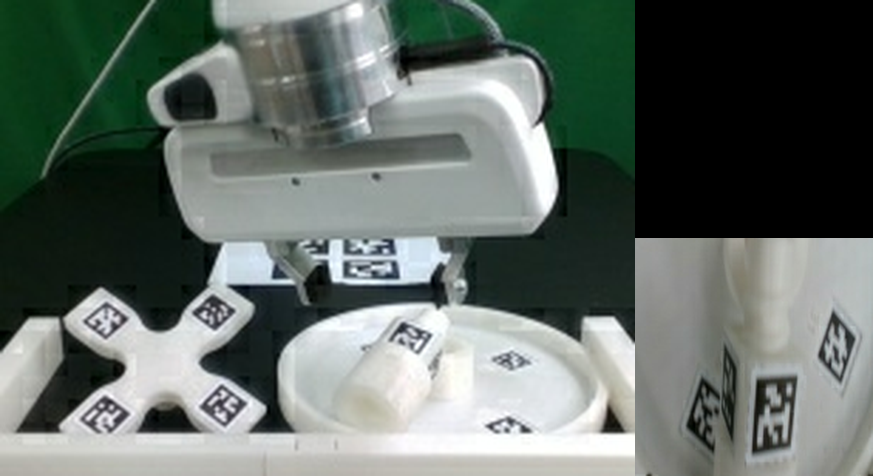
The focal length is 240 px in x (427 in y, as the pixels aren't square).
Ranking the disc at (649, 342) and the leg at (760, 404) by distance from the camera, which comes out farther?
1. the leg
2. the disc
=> 2.
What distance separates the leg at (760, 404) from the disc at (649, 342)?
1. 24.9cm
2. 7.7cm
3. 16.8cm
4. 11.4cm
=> 2.
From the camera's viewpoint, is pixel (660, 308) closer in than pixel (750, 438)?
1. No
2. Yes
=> 1.
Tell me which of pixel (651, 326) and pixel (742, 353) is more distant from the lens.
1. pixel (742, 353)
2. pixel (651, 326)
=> 2.
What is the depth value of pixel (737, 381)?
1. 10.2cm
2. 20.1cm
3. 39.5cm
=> 1.
